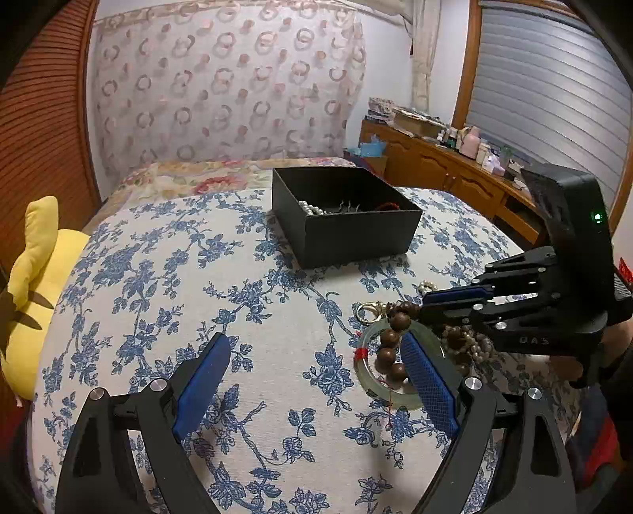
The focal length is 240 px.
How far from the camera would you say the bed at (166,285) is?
19 centimeters
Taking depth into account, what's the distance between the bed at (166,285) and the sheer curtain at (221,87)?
196 centimeters
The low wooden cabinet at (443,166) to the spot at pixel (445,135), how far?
46 centimeters
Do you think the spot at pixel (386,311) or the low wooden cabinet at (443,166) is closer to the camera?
the spot at pixel (386,311)
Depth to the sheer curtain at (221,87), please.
140 centimeters
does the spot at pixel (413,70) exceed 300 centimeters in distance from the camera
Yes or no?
no
